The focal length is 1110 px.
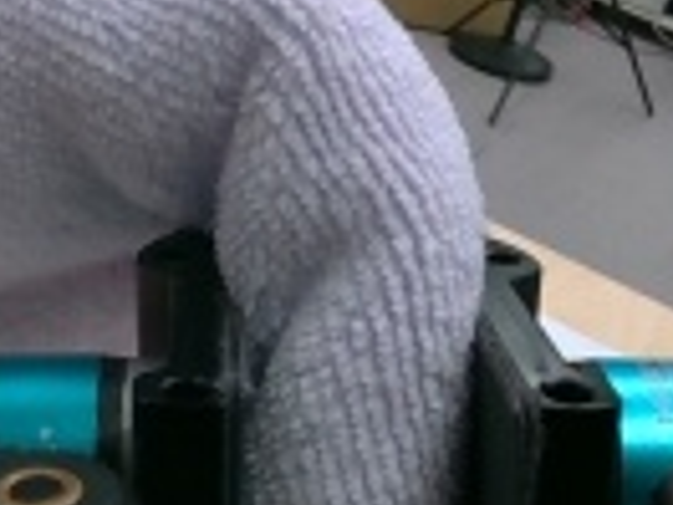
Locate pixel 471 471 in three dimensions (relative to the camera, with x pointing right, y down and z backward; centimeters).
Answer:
(1.0, 1.7, -8.8)

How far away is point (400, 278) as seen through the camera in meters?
0.086

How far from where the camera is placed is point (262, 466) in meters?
0.083

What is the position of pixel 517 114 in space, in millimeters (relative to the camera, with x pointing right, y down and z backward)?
(400, -310, -2559)

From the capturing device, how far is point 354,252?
0.285 ft

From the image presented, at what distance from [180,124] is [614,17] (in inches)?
131.92

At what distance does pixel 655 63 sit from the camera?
3224 mm

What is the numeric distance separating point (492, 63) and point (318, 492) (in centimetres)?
277.4

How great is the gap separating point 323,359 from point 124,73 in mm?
28

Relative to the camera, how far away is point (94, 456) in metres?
0.078

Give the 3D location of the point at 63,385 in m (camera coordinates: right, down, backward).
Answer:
(-0.020, 0.010, -0.081)

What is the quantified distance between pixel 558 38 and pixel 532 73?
0.446m

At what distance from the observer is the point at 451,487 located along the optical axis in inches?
3.39

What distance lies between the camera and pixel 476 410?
3.41 inches

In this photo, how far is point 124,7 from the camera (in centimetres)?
8.9

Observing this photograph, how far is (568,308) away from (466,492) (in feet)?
1.503

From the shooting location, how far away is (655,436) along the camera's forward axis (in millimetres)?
82
